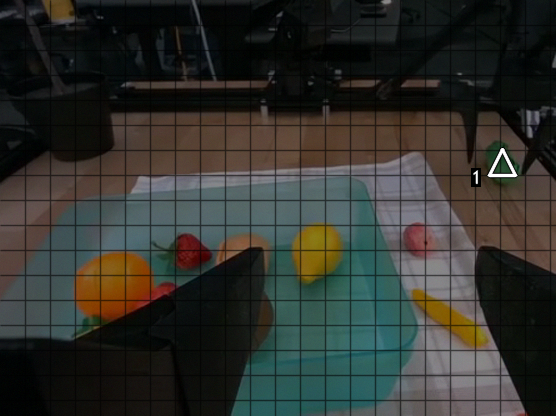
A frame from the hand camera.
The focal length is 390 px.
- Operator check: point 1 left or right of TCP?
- Right.
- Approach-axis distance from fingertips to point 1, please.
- Approximately 14.6 in.
